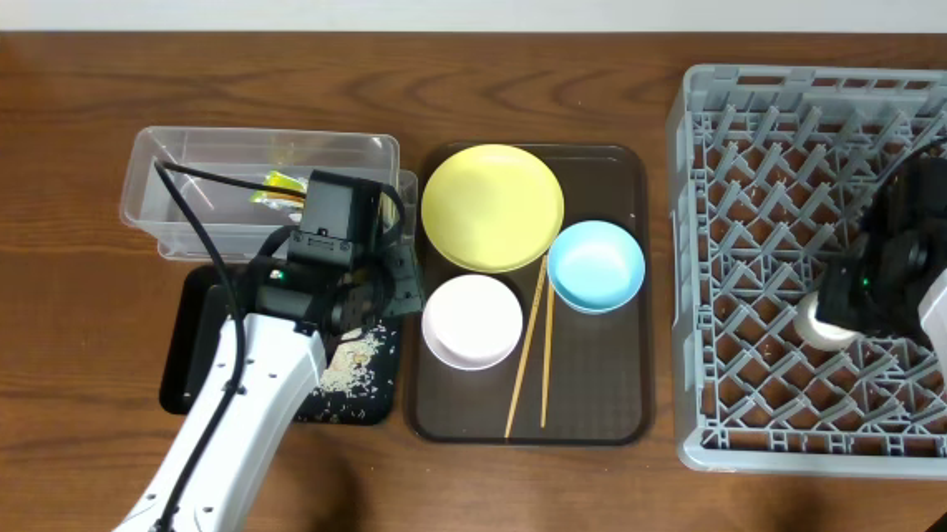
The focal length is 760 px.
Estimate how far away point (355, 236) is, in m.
0.606
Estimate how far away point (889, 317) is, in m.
0.676
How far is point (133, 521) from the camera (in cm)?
42.7
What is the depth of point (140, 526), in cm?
42.5
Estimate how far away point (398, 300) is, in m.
0.708
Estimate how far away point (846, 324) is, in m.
0.729
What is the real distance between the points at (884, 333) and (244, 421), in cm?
58.3
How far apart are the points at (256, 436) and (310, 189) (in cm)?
20.2
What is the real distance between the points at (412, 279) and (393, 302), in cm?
2.9
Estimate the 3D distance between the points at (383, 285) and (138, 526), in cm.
30.4
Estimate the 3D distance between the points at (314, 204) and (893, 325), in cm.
54.1
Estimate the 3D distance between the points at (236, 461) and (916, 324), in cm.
61.4
